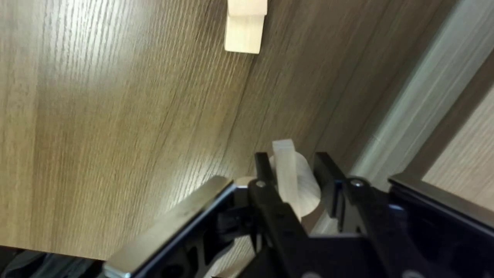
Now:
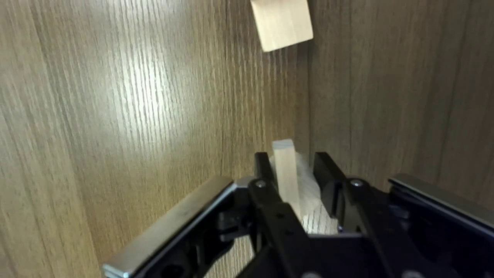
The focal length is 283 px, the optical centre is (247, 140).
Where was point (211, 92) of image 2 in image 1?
[177, 60]
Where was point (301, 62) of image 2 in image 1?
[247, 63]
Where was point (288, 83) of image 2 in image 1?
[234, 74]
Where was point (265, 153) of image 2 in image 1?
on the gripper
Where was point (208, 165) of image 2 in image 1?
[156, 113]
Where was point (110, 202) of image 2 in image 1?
[61, 118]
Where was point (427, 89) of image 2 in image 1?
[317, 109]
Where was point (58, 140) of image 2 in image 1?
[30, 52]
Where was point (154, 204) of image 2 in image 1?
[100, 130]
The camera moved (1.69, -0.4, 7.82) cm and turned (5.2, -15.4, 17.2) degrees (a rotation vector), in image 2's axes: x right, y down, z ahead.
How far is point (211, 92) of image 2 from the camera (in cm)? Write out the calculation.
Same point in image 1: (177, 60)
Lens distortion: small
Without the rotation = (177, 60) rotated by (-5.2, 15.4, -17.2) degrees = (238, 101)
Disparity in x = 238 - 211 = 27 px
Pixels from centre = 238 - 247 = -9 px
Depth = (focal length · move right - pixels from centre · move ahead) / disparity = (283 · 1.69 - (-9) · 7.82) / 27 = (478.27 - (-70.38)) / 27 = 548.65 / 27 = 20.3 cm
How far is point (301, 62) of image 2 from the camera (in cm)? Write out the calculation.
Same point in image 1: (247, 63)
Lens distortion: small
Without the rotation = (247, 63) rotated by (-5.2, 15.4, -17.2) degrees = (303, 80)
Disparity in y = 80 - 62 = 18 px
Pixels from centre = 80 - 140 = -60 px
Depth = (focal length · move down - pixels from centre · move ahead) / disparity = (283 · (-0.4) - (-60) · 7.82) / 18 = (-113.2 - (-469.2)) / 18 = 356 / 18 = 19.8 cm
